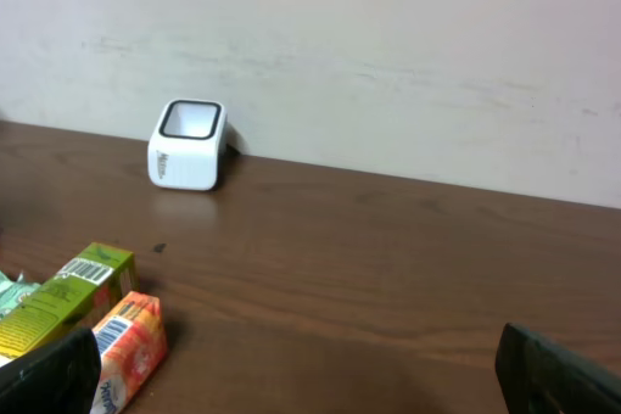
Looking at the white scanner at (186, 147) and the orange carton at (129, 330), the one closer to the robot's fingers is the orange carton.
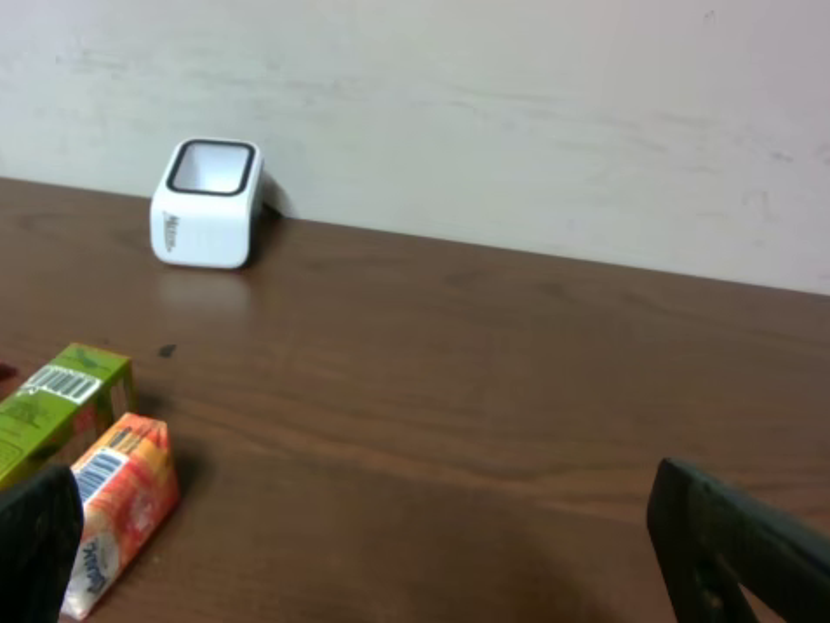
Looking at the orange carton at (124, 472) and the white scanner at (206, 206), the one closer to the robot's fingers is the orange carton.
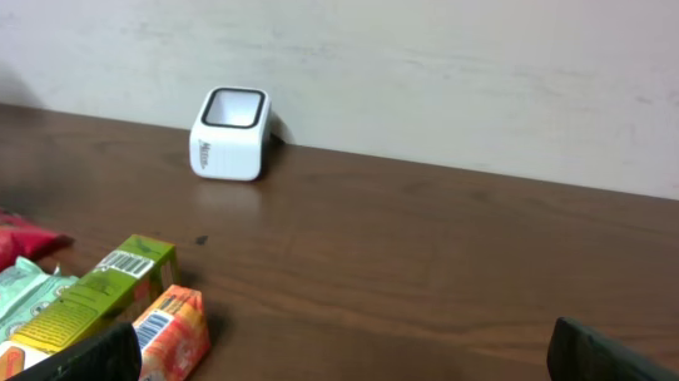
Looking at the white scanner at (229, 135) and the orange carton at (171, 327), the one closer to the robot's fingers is the orange carton.
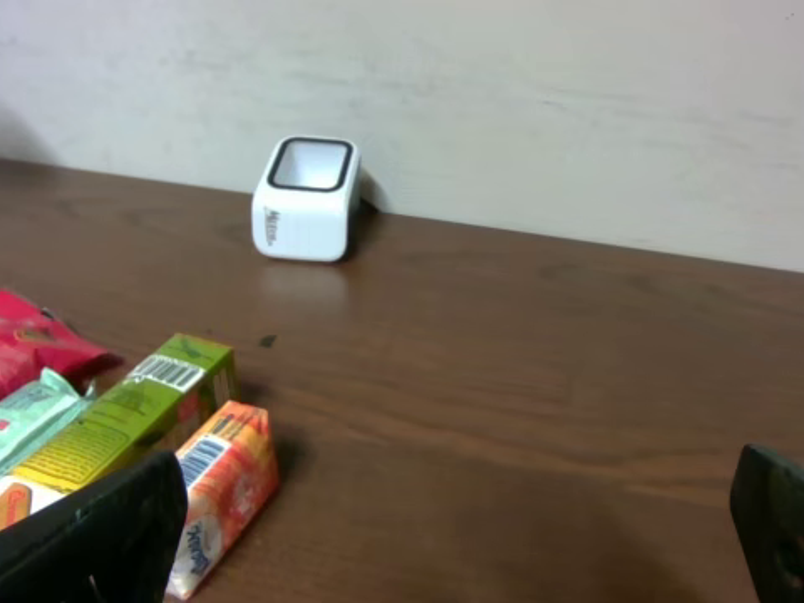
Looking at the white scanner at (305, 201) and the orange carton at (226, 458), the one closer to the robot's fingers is the orange carton.
